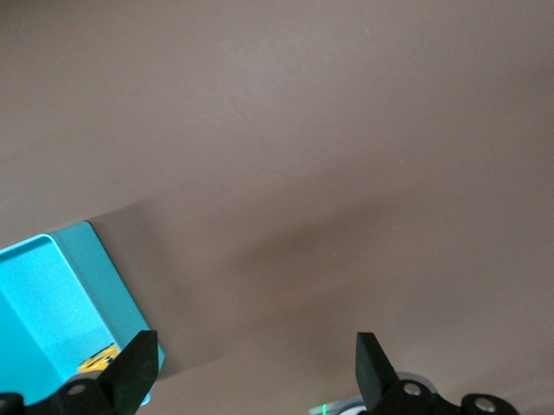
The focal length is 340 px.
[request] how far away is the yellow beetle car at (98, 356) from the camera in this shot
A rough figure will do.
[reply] The image puts the yellow beetle car at (98, 356) at a depth of 63 centimetres.
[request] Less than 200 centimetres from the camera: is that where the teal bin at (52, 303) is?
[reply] Yep
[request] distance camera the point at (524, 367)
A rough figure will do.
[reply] Along the camera's viewing axis, the point at (524, 367) is 62 centimetres out.
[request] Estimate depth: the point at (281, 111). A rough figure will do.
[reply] The point at (281, 111) sits 52 centimetres from the camera.
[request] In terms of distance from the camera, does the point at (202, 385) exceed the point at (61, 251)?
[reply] Yep
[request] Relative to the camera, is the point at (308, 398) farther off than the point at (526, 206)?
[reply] Yep
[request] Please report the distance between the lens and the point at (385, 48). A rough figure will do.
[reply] The point at (385, 48) appears at a camera distance of 49 centimetres.
